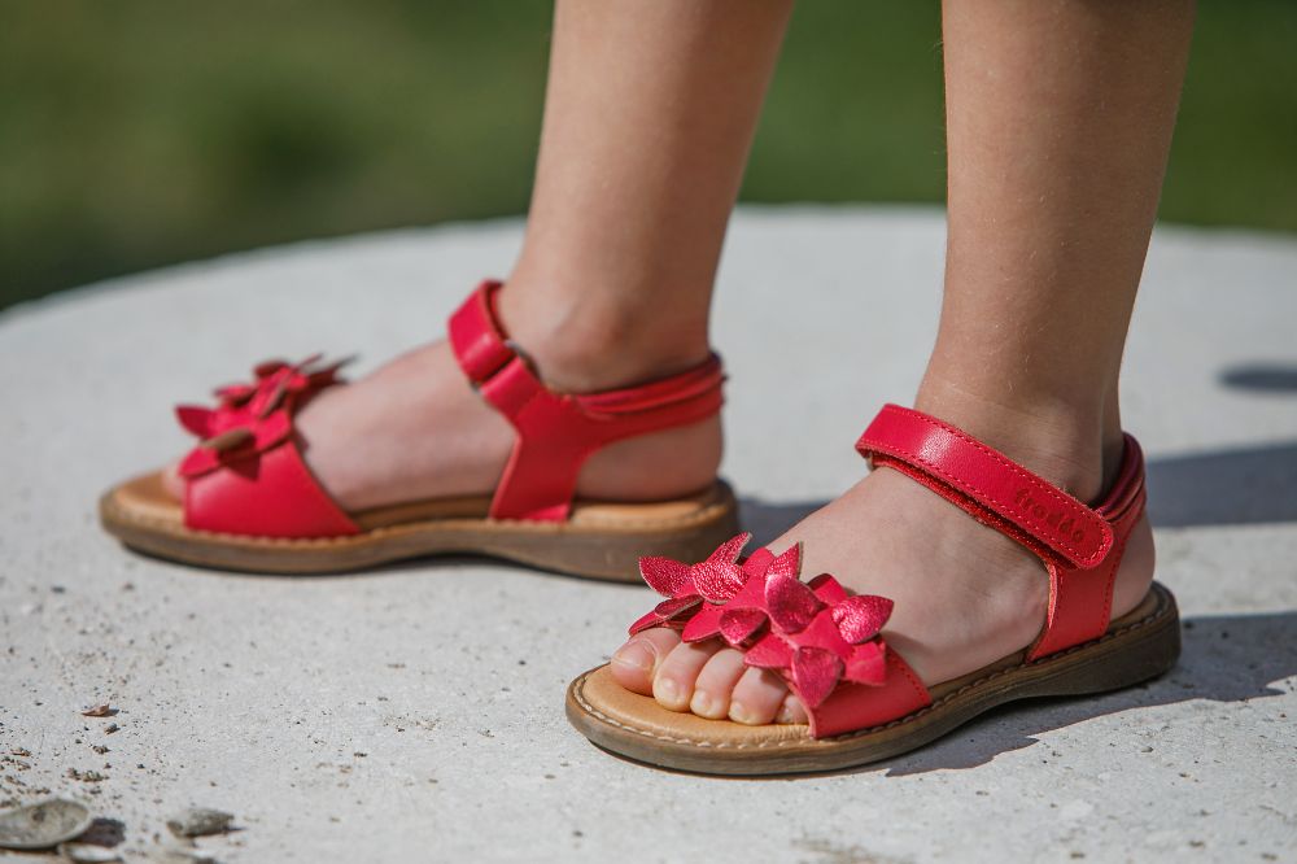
At its longest, the rubber sole located at (441, 532) measures roughly 18 cm.
To grasp the red leather upper located at (531, 480), the gripper must open about 6 cm.
The true width of the red leather sandal located at (510, 526) is 8 cm.
The longest side of the red leather sandal located at (510, 526) is approximately 18 cm.
The camera is separated from the ankle strap located at (1022, 514) by 58 cm.
Taking its longest dimension, the red leather upper located at (531, 480) measures about 16 cm.
